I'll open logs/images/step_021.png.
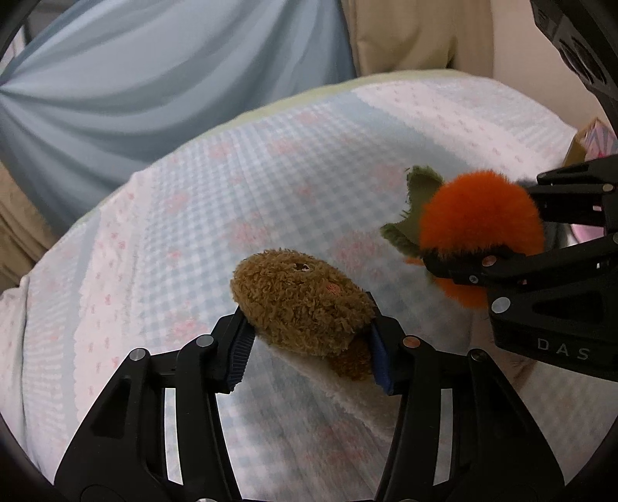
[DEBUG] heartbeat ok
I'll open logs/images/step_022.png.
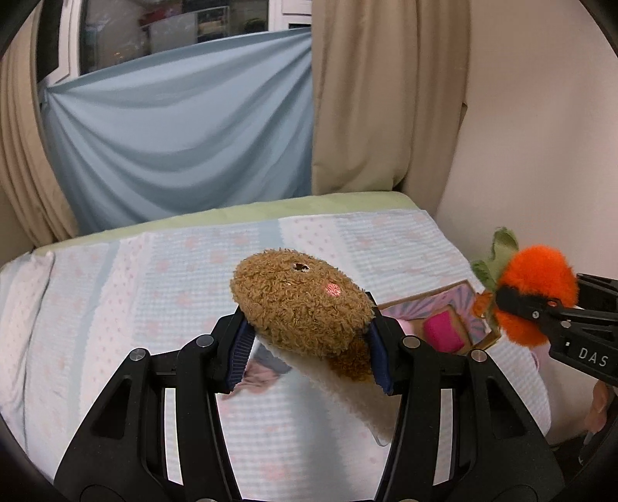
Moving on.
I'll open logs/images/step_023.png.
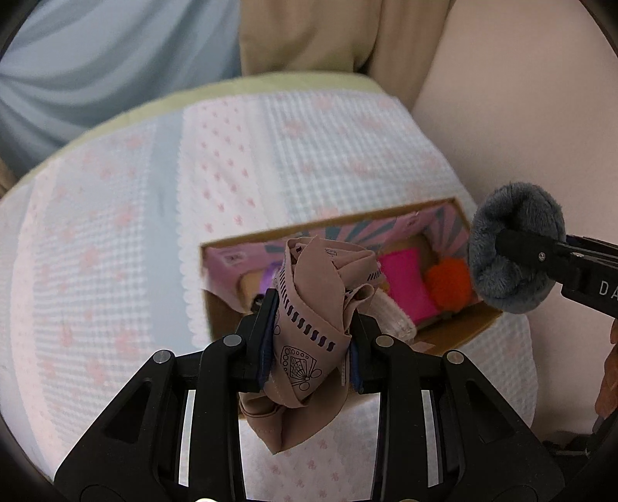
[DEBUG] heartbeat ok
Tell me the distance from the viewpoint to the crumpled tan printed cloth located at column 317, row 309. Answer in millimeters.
91
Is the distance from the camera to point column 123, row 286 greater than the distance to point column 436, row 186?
Nope
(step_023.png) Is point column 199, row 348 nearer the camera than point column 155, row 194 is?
Yep
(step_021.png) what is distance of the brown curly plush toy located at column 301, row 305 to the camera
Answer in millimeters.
96
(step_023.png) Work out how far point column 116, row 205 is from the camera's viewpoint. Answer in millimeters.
396
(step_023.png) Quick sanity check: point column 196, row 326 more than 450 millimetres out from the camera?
Nope
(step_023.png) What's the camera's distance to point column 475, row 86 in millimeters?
378
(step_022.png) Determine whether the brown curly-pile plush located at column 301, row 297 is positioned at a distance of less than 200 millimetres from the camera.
Yep
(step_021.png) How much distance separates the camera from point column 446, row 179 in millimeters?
212
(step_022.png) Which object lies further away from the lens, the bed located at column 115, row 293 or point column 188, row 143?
point column 188, row 143
